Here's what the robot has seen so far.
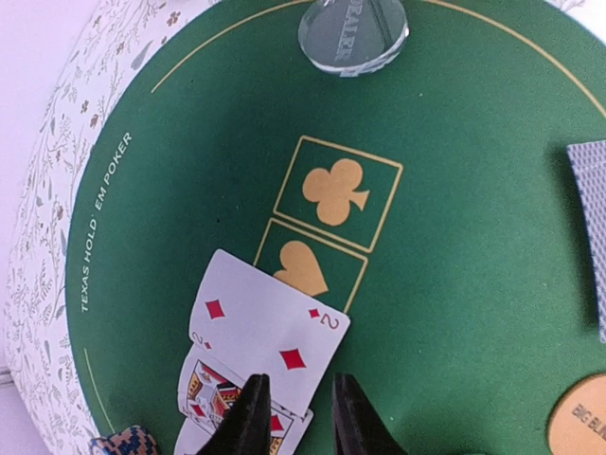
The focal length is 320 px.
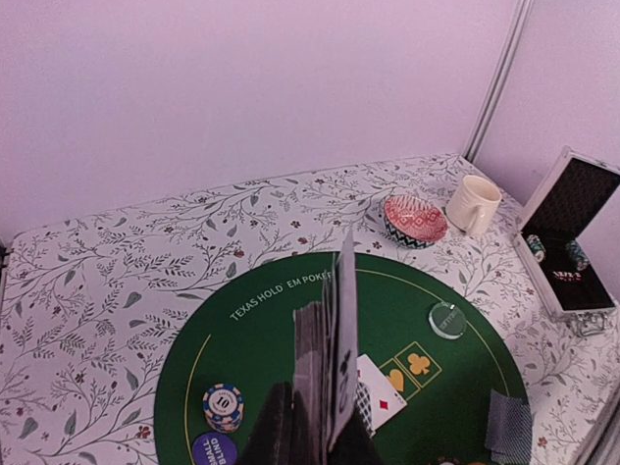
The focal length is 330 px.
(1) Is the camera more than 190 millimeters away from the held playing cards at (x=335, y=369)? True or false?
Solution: false
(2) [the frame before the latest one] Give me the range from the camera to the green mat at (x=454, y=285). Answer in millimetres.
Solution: 126 millimeters
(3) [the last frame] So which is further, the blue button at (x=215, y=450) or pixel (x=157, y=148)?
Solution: pixel (x=157, y=148)
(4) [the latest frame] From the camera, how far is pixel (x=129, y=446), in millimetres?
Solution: 268 millimeters
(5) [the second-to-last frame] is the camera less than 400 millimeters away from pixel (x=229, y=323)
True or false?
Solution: true
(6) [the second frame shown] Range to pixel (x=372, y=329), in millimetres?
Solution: 432 millimeters
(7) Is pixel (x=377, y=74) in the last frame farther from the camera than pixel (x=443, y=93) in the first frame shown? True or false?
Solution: true
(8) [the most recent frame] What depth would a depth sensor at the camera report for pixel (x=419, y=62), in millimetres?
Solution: 626 millimeters
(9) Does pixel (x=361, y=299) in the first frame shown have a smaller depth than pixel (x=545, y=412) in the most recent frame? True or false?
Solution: true
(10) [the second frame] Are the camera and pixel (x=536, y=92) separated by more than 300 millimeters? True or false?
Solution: true
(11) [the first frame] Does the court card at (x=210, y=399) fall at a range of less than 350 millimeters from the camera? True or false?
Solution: true
